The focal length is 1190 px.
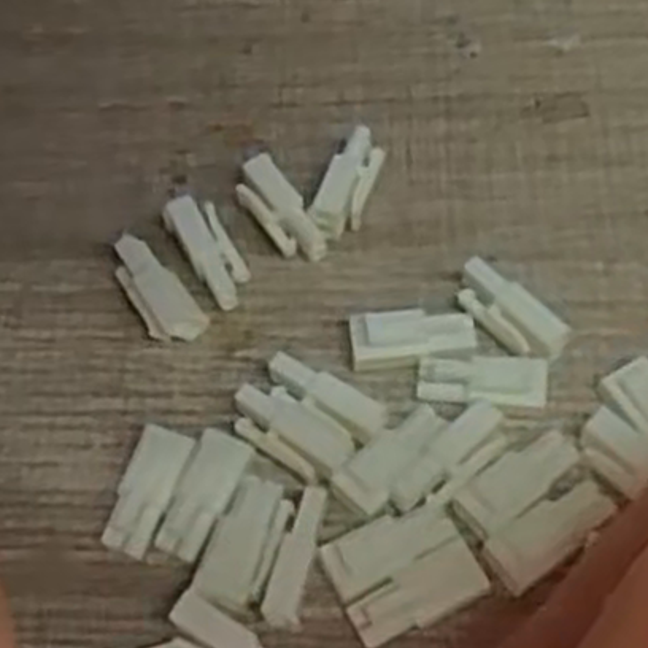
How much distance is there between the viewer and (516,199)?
0.264 metres

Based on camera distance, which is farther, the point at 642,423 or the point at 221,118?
the point at 221,118

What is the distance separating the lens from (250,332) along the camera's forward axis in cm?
25.1

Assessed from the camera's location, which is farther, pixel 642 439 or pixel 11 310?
pixel 11 310

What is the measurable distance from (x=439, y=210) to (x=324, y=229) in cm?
2.8

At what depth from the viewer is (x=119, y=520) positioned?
0.227m

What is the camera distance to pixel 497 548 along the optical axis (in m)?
0.221

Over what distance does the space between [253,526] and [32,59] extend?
13.7 centimetres

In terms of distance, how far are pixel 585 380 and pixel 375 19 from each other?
0.107m

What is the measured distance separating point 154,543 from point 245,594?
2.2 cm

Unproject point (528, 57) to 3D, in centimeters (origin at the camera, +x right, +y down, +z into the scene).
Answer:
(4.8, -6.3, 28.3)

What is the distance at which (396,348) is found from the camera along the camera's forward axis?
0.240 metres

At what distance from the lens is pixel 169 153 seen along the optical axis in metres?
0.276

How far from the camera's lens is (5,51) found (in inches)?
11.53

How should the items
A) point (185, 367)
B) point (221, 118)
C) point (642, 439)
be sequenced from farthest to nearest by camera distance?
point (221, 118), point (185, 367), point (642, 439)

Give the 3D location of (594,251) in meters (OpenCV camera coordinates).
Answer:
(0.057, -0.015, 0.257)

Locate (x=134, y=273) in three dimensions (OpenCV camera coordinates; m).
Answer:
(-0.040, -0.011, 0.250)

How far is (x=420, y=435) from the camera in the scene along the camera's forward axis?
0.231 meters

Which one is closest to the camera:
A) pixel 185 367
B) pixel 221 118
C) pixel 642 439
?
pixel 642 439

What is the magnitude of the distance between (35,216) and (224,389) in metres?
0.063

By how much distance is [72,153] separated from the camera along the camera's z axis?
27.7 cm

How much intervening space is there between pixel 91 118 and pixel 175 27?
0.033 meters

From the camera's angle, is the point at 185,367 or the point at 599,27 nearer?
the point at 185,367
